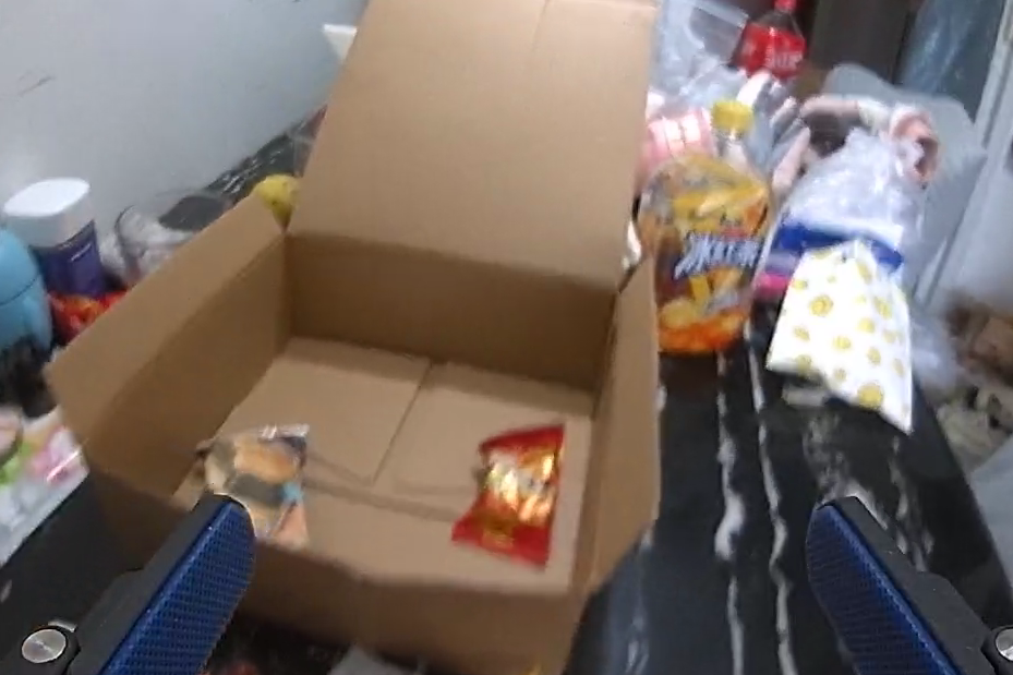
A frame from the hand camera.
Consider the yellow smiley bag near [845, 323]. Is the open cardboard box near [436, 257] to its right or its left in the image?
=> Left
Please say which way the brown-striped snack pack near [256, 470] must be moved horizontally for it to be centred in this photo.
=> Right
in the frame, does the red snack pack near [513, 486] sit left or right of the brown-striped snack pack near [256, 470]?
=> Right
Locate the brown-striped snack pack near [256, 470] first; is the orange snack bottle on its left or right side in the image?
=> Right
